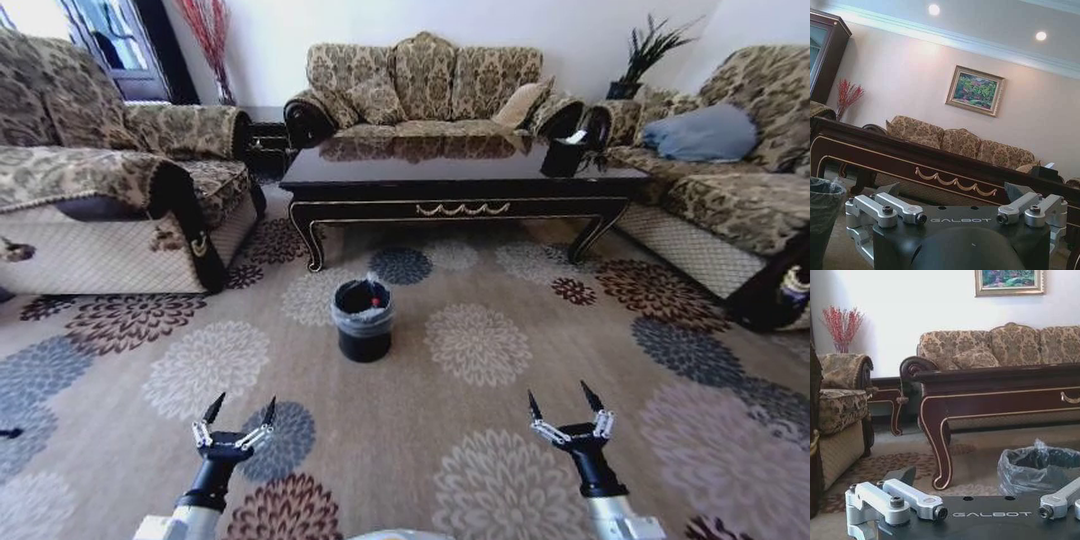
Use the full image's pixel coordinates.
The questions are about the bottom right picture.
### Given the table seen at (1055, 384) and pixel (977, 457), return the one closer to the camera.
The table seen at (1055, 384).

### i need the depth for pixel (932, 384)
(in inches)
46.5 inches.

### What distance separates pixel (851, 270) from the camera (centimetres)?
313.2 centimetres.

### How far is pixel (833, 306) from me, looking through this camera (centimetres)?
316.9 centimetres.

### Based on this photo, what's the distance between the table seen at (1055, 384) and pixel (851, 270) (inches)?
109.7 inches.

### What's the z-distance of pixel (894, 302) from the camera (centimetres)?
316.7 centimetres.

